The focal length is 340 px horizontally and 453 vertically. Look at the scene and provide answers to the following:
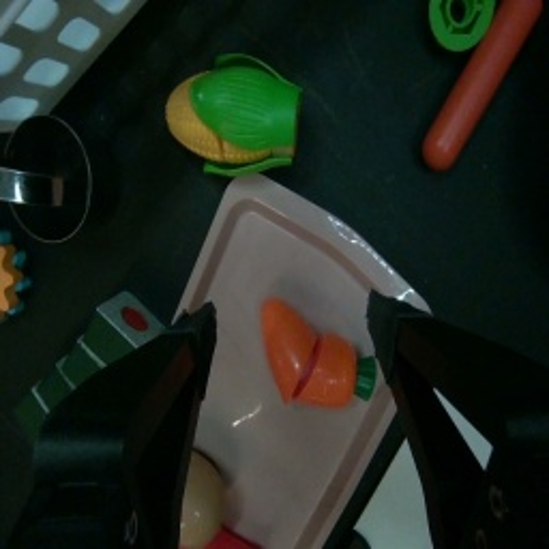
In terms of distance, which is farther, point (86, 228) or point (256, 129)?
point (86, 228)

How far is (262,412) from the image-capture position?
250 mm

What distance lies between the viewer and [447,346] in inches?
3.74

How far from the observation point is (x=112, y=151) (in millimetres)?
242

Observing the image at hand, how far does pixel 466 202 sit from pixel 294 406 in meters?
0.157

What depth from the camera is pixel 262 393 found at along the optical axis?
0.248 m

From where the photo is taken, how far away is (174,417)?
0.113m

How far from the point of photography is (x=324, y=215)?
22.8 centimetres

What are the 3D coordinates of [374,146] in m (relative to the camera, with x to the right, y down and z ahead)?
(0.065, -0.063, 0.223)

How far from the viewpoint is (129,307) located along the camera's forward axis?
0.781 ft

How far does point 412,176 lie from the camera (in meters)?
0.223

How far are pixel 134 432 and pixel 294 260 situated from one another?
0.561 feet

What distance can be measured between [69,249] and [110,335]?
3.04 inches

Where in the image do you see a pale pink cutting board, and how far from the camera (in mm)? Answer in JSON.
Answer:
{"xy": [324, 279], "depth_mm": 234}

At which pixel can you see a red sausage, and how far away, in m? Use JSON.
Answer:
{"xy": [479, 86], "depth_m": 0.199}

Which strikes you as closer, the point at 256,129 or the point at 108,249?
the point at 256,129

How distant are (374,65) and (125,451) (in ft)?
0.718

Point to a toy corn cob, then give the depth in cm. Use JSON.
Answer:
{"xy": [236, 112], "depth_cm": 19.4}

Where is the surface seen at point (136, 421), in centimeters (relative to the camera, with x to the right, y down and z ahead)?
(-3.1, 2.5, 7.5)
